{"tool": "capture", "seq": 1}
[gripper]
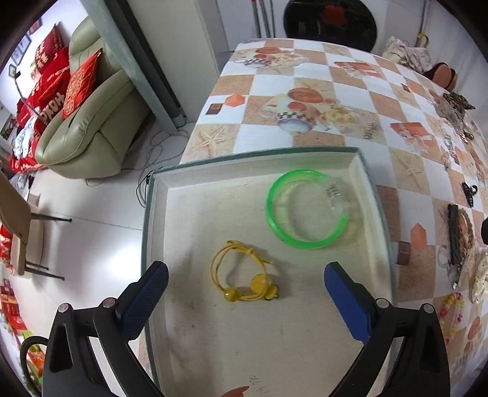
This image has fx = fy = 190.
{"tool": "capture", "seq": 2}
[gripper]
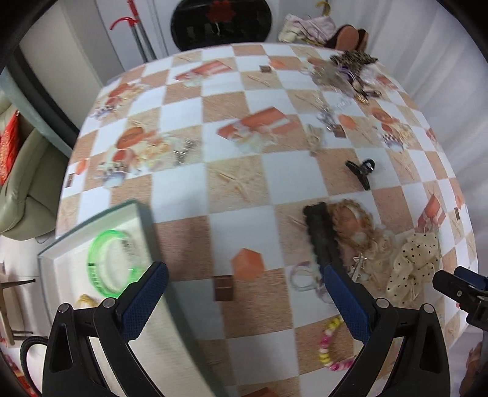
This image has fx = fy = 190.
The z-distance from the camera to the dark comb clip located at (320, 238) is 17.5 centimeters.
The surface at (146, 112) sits 24.4 centimeters from the camera.
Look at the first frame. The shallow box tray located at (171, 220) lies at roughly 18.8 centimeters from the camera.
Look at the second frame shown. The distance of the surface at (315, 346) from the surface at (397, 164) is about 27.3 centimeters.
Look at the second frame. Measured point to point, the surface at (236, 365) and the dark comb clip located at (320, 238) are 15.7 centimeters apart.
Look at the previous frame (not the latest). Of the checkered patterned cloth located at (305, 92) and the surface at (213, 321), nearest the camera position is the surface at (213, 321).
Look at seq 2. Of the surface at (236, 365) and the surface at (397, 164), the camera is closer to the surface at (236, 365).
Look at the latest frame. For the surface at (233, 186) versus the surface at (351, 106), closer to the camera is the surface at (233, 186).
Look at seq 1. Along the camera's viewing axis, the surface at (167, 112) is 84.5 centimeters out.
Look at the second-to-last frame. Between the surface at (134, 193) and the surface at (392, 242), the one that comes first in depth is the surface at (392, 242).
